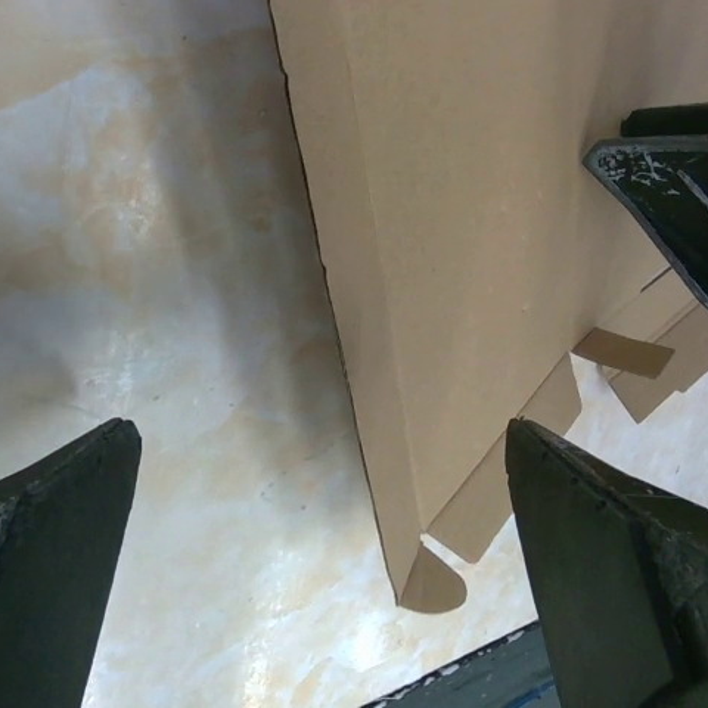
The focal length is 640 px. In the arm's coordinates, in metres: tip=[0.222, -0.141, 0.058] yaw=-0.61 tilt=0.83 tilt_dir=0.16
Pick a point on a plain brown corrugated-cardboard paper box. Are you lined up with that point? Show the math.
Plain brown corrugated-cardboard paper box: at (459, 96)
Going straight down, the gripper lands at: (214, 375)
Gap right in the image ≈ 0.086 m
Gap up in the image ≈ 0.079 m
Image right, in the arm's axes = (cos(yaw), sin(yaw)) = (cos(-0.61), sin(-0.61)) = (0.820, -0.573)
Image up, in the arm's axes = (-sin(yaw), cos(yaw)) = (0.573, 0.820)
Move = gap right · image right + gap up · image up = 0.086 · (0.820, -0.573) + 0.079 · (0.573, 0.820) = (0.116, 0.016) m
Goal = tip + move = (0.222, -0.141) + (0.116, 0.016) = (0.338, -0.125) m
Distance to move = √(0.116² + 0.016²) = 0.117 m
Lined up (within 0.02 m)? 0.117 ≥ 0.02, so no
